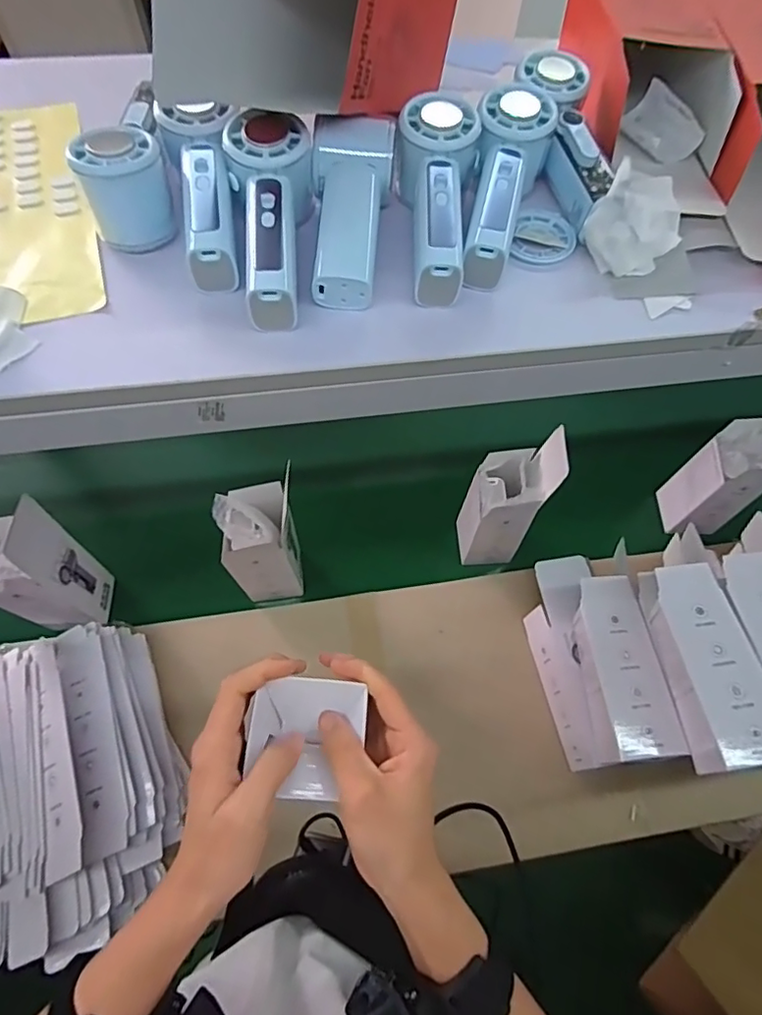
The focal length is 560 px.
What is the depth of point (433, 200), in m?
0.374
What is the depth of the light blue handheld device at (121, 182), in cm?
38.5
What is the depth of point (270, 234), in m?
0.359
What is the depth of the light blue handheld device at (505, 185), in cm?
41.2
